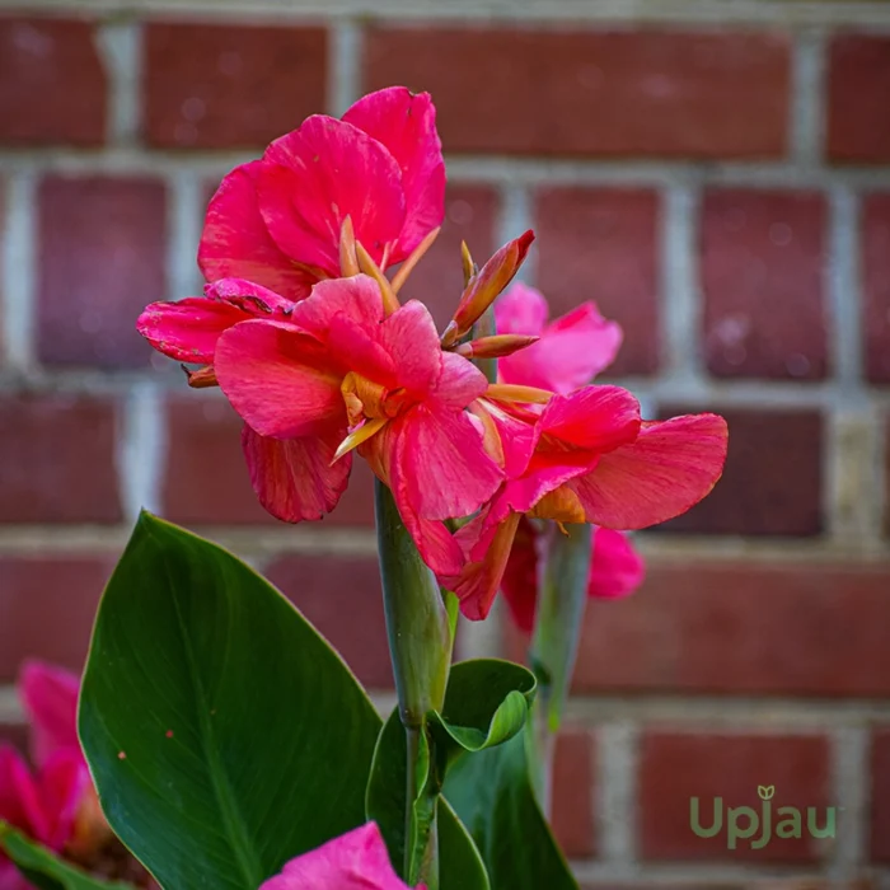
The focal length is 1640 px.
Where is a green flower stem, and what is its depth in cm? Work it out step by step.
Location: (412, 666)
Edge pixels: (378, 479), (431, 888)
Span in pixels = sqrt((431 - 378)^2 + (888 - 479)^2) = 412 px
Real span: about 14.6 cm
Distance = focal length * real span / span in pixels = 1640 * 14.6 / 412 = 58.1 cm
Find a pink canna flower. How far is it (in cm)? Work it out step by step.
Location: (365, 404)
Edge pixels: (248, 321), (487, 499)
Span in pixels = sqrt((487 - 248)^2 + (499 - 321)^2) = 298 px
Real span: about 9.9 cm
Distance = focal length * real span / span in pixels = 1640 * 9.9 / 298 = 54.5 cm
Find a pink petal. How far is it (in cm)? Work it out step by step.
Location: (410, 154)
Edge pixels: (389, 87), (427, 232)
Span in pixels = sqrt((427 - 389)^2 + (232 - 87)^2) = 150 px
Real span: about 5.5 cm
Distance = focal length * real span / span in pixels = 1640 * 5.5 / 150 = 60.1 cm
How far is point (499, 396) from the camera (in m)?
0.601
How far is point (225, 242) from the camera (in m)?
0.622
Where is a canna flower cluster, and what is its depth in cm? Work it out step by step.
Location: (403, 371)
Edge pixels: (210, 204), (652, 524)
Span in pixels = sqrt((652 - 210)^2 + (524 - 204)^2) = 546 px
Real span: about 18.9 cm
Distance = focal length * real span / span in pixels = 1640 * 18.9 / 546 = 56.8 cm
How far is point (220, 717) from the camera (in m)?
0.677
